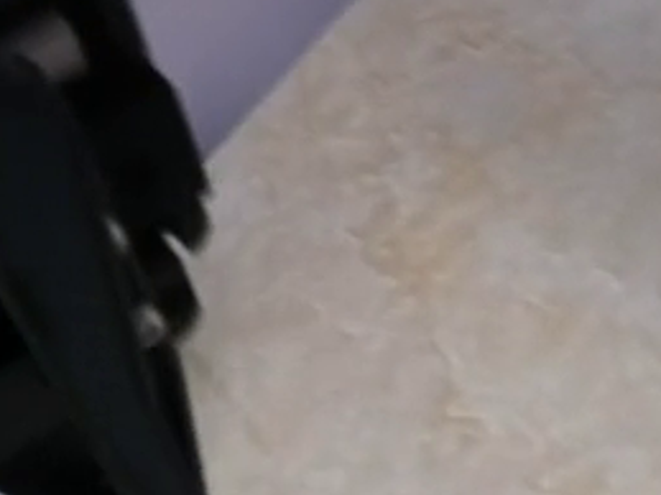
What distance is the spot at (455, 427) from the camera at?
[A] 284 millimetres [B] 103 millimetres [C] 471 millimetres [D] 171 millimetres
C
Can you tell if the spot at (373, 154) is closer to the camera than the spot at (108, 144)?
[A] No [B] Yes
A
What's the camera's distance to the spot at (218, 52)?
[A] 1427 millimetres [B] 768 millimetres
B
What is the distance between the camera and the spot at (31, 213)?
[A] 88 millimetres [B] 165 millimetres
B
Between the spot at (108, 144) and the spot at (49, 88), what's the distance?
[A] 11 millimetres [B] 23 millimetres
B
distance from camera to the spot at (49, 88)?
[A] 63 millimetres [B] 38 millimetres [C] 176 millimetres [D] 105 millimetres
C
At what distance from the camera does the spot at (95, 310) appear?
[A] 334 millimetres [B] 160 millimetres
B
